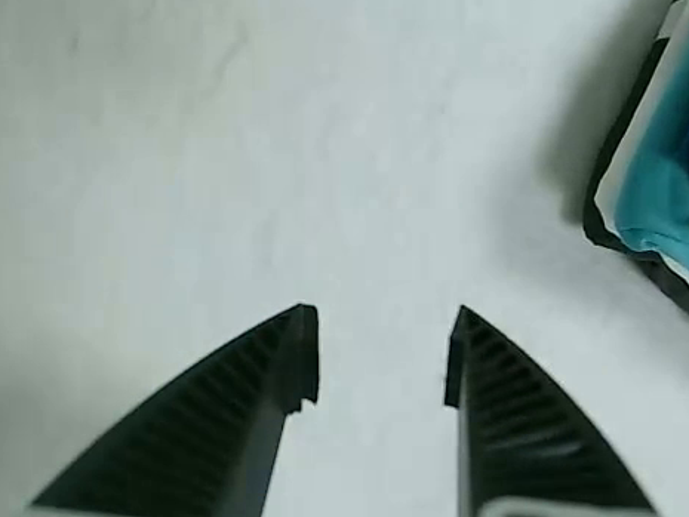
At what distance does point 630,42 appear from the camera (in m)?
0.307

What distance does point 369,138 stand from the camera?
0.289 m

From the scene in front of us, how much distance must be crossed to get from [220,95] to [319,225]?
2.71 inches

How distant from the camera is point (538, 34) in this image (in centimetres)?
30.0

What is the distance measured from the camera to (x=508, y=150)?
0.977 ft

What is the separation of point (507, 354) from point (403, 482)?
0.189 m

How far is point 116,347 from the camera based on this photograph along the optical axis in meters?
0.274

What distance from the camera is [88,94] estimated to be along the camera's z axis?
0.272 metres

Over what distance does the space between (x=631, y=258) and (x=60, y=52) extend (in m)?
0.264

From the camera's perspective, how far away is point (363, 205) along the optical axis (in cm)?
28.8

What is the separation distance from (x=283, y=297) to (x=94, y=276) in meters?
0.077

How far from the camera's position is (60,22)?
0.889ft

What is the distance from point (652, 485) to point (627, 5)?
0.221 metres

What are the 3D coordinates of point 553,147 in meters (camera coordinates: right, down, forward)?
(0.095, -0.051, 0.301)

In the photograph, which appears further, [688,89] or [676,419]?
[676,419]

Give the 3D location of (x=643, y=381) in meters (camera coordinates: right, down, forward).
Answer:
(0.137, 0.056, 0.306)

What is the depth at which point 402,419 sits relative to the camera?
0.950 ft

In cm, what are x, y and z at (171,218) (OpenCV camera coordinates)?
(-7.2, -1.7, 27.7)

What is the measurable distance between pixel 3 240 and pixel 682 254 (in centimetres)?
26.2
